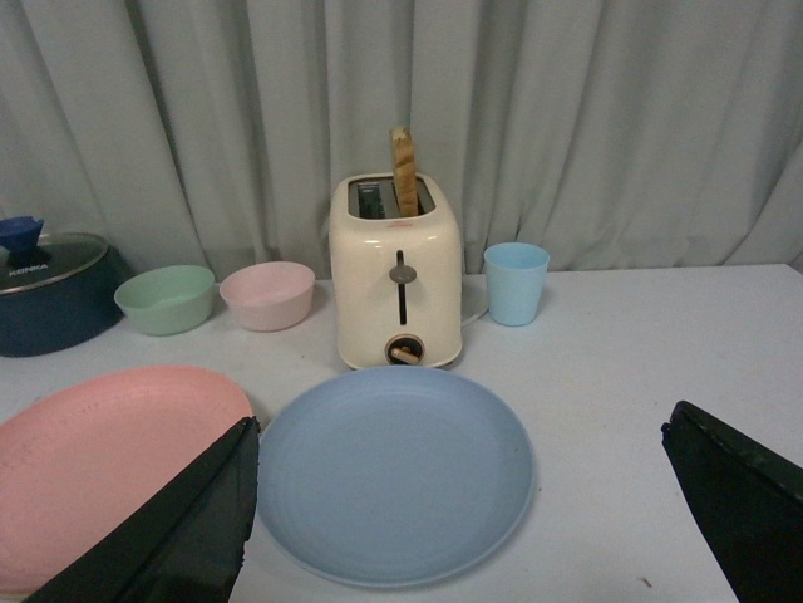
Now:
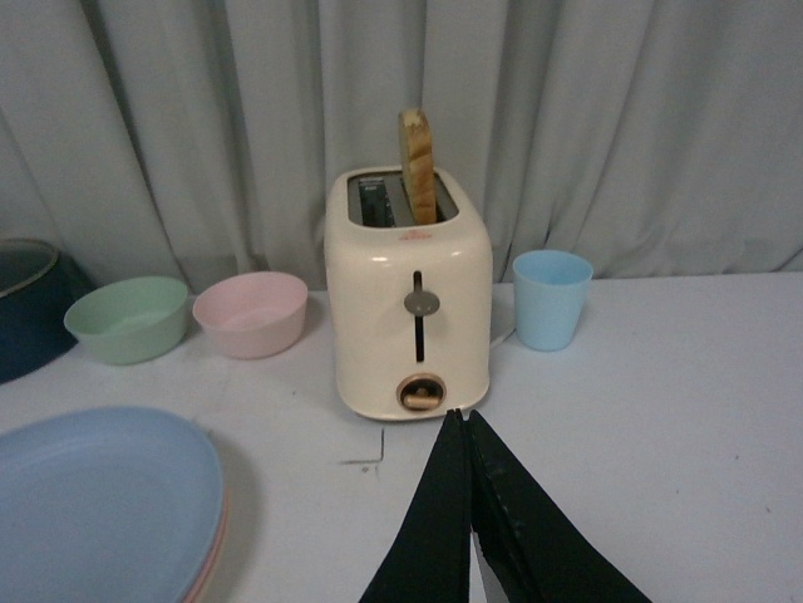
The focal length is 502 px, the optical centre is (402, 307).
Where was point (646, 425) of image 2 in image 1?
[588, 380]
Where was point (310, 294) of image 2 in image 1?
[317, 281]
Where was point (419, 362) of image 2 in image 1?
[402, 324]
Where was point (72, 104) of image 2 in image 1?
[126, 122]
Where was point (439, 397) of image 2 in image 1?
[419, 355]
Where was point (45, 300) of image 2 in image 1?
[98, 282]
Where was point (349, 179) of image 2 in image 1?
[350, 182]
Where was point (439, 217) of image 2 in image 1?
[420, 212]
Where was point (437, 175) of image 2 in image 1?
[419, 178]
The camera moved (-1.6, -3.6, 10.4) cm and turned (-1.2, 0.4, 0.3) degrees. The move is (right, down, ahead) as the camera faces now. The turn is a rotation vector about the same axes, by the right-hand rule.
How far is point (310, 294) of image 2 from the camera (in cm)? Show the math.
Match in image 1: (317, 281)
Lens distortion: small
Corrected for the turn = (317, 281) rotated by (1.2, -0.4, -0.3) degrees = (313, 271)
Parallax in y = 271 − 294 = -23 px
Pixels from centre = 271 − 307 = -36 px
Depth = (focal length × move down − pixels from centre × move ahead) ÷ parallax = (502 × (-3.6) − (-36) × 10.4) ÷ (-23) = (-1807.2 − (-374.4)) ÷ (-23) = -1432.8 ÷ (-23) = 62.3 cm
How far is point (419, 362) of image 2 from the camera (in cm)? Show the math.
Match in image 1: (402, 324)
Lens distortion: small
Corrected for the turn = (402, 324) rotated by (1.2, -0.4, -0.3) degrees = (399, 313)
Parallax in y = 313 − 362 = -49 px
Pixels from centre = 313 − 307 = 6 px
Depth = (focal length × move down − pixels from centre × move ahead) ÷ parallax = (502 × (-3.6) − 6 × 10.4) ÷ (-49) = (-1807.2 − 62.4) ÷ (-49) = -1869.6 ÷ (-49) = 38.2 cm
